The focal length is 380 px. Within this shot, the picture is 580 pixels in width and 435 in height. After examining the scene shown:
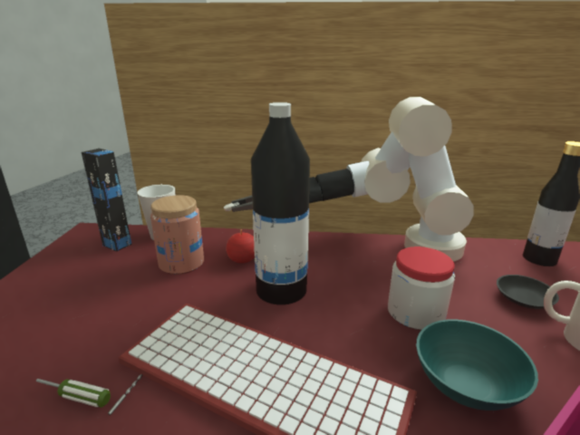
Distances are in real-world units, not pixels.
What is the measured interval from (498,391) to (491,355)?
4.8 centimetres

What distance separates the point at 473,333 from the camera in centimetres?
50.8

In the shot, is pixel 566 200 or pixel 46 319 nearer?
pixel 46 319

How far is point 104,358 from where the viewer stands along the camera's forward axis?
510 millimetres

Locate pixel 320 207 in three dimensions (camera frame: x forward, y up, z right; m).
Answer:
(1.174, 0.032, 0.094)

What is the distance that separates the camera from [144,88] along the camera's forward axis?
1068mm

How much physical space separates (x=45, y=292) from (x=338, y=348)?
503 millimetres

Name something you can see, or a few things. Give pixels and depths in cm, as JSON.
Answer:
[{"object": "keyboard", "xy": [266, 380], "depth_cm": 45.7}, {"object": "bottle", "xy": [280, 210], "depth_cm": 54.7}, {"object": "jar", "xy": [420, 286], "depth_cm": 52.7}]

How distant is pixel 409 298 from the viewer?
1.783ft

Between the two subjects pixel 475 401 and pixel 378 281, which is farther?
pixel 378 281

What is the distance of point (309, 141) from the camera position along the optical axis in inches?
43.02

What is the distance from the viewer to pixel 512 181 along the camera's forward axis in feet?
3.584

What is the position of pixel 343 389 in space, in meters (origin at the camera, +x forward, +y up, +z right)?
(0.445, -0.202, 0.062)

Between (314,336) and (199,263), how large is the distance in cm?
27.5

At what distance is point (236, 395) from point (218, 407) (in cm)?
2.3

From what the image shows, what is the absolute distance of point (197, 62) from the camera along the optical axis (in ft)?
3.371

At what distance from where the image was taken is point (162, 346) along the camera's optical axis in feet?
1.663

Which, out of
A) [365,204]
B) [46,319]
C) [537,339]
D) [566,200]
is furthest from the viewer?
[365,204]
